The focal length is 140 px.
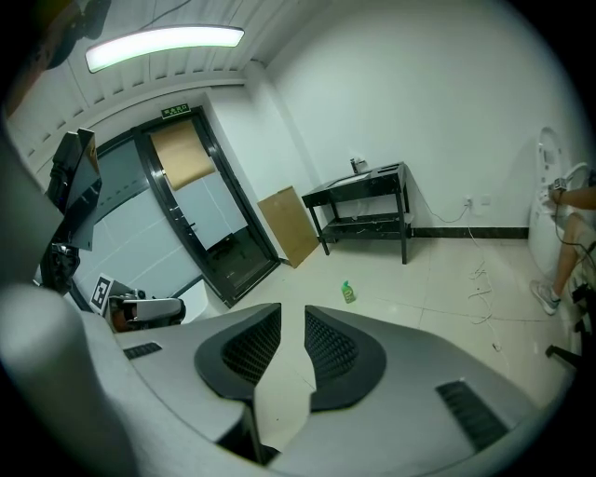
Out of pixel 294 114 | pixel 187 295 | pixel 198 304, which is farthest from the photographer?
pixel 294 114

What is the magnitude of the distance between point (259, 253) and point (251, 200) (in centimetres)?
75.2

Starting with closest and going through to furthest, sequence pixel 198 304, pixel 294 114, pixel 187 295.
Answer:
pixel 198 304
pixel 187 295
pixel 294 114

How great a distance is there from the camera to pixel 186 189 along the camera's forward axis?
1.35m

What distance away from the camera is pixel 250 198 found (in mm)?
1711

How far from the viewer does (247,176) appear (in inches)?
58.76

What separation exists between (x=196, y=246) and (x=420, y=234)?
2.53 m

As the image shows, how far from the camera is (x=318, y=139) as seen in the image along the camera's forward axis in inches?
57.54

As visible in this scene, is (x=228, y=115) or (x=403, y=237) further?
(x=228, y=115)

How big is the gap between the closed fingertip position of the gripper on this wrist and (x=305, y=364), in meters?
1.04

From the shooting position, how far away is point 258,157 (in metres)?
1.55

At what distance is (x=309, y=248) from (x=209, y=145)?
1958 millimetres

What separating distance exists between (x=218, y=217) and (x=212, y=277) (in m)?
0.73

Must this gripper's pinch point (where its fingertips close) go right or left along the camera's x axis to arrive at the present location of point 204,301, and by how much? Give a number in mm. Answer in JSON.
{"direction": "left", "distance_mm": 728}

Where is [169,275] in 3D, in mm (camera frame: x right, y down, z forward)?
(-1434, 425, 1247)

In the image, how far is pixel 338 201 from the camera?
125.7cm

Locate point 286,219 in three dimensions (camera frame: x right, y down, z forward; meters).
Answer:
(-0.130, -0.234, 1.807)

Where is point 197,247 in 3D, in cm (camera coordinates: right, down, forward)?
(-114.3, 11.4, 144.9)

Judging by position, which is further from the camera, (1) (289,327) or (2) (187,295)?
(2) (187,295)

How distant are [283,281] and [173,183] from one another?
1760 millimetres

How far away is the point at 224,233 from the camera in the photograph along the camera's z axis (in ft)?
5.48

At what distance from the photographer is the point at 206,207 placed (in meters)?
1.51

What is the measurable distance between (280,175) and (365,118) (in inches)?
46.17

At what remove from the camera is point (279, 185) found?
1767 mm

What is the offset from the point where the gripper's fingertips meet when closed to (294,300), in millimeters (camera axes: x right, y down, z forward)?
(-11, 590, 1269)

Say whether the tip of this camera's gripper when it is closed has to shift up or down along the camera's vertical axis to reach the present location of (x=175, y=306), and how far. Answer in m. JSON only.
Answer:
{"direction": "down", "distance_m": 0.057}

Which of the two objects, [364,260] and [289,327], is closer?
[289,327]
